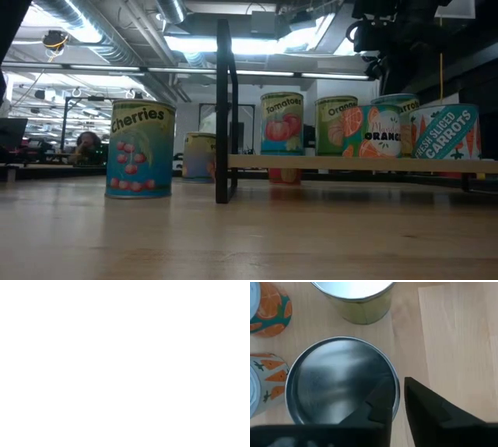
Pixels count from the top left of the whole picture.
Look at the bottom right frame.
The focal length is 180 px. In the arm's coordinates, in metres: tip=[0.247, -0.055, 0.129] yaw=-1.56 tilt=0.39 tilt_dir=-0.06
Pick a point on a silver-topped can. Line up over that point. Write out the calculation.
Silver-topped can: pixel (338, 381)
Going straight down, the gripper lands at: (386, 371)
Error right in the image ≈ -0.037 m
Error up in the image ≈ 0.003 m
Image right, in the arm's axes = (cos(yaw), sin(yaw)) = (cos(-1.56), sin(-1.56)) = (0.011, -1.000)
Image up, in the arm's axes = (-sin(yaw), cos(yaw)) = (1.000, 0.011)
Move = error right * image right + error up * image up = -0.037 * (0.011, -1.000) + 0.003 * (1.000, 0.011) = (0.003, 0.037) m
Goal = tip + move = (0.247, -0.055) + (0.003, 0.037) = (0.250, -0.018) m
Length of the move = sqrt(0.003^2 + 0.037^2) = 0.037 m
Lined up before the move (within 0.02 m)? 0.037 >= 0.02, so no
